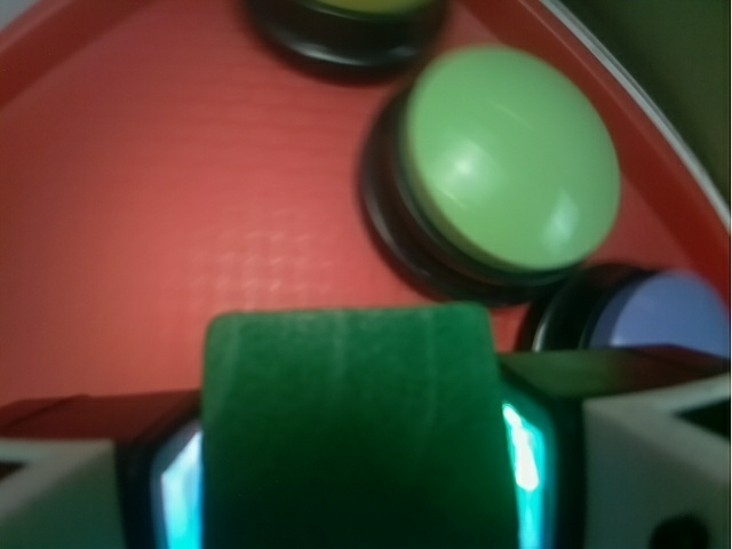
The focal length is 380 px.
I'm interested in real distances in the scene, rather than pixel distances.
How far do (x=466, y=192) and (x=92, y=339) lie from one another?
0.123m

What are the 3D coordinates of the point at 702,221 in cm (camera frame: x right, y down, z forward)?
(16.2, -2.7, 15.6)

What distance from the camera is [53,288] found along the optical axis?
117 millimetres

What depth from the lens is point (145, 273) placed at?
0.122m

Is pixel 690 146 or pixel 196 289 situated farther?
pixel 690 146

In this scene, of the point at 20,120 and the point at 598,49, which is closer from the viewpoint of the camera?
the point at 20,120

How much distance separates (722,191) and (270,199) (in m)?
0.248

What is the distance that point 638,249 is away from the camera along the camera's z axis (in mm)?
161

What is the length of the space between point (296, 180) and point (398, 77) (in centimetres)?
6.0

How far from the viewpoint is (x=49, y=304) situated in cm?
11.6

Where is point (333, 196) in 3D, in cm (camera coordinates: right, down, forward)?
(-0.5, -3.0, 13.7)

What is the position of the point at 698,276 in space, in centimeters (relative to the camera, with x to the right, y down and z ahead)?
(16.9, -0.2, 16.7)

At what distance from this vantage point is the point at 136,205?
0.411ft

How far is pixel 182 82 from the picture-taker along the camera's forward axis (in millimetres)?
135

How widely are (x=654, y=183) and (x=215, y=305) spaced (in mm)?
194

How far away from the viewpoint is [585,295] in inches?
4.85

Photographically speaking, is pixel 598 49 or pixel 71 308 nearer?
pixel 71 308

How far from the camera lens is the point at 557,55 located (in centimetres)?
15.4

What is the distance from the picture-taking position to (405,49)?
13.8 centimetres

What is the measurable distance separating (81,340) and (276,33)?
124 mm

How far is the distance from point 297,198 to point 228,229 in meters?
0.027
